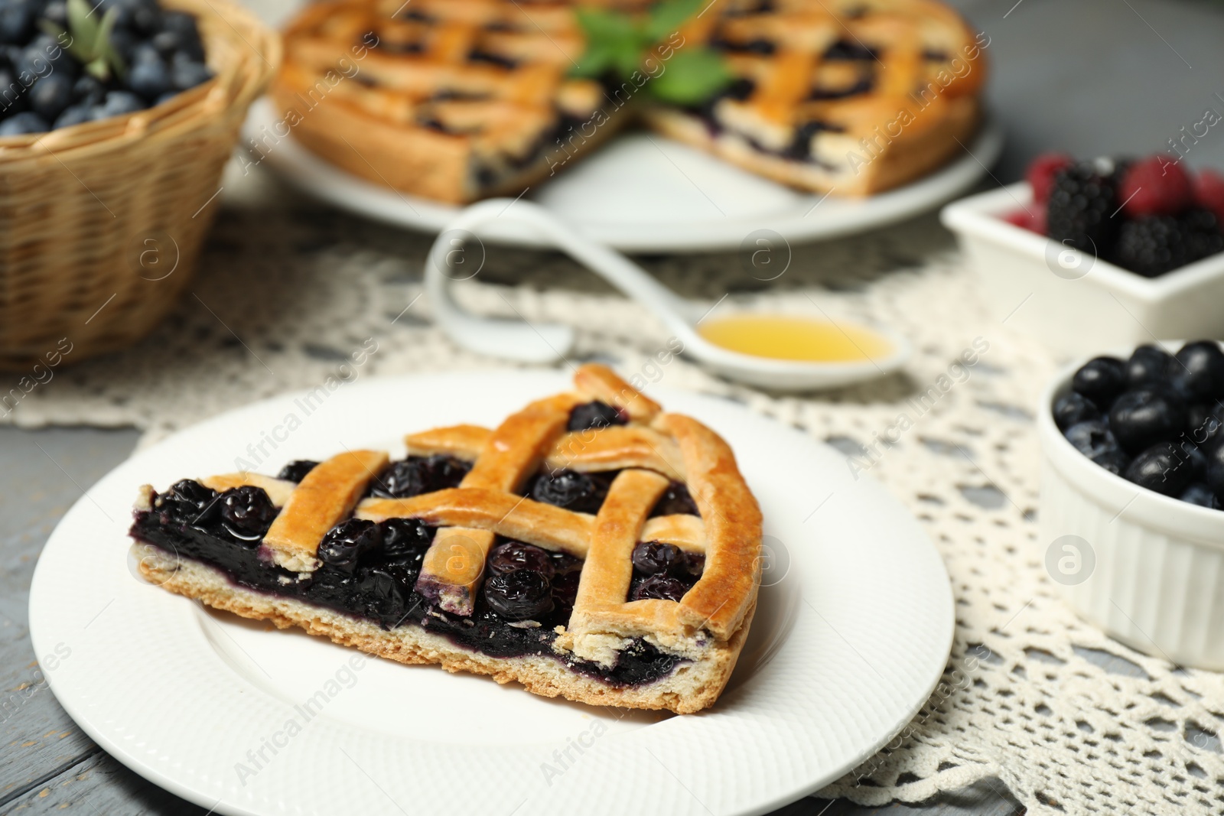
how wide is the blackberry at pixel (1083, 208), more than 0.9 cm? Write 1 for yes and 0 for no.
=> 1
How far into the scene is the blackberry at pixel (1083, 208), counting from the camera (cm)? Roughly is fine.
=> 49
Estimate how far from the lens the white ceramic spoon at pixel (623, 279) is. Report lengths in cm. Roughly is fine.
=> 52
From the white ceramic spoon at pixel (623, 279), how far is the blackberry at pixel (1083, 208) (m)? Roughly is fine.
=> 0.14
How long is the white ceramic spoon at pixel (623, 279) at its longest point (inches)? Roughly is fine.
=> 6
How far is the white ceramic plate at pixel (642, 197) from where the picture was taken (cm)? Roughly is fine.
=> 59
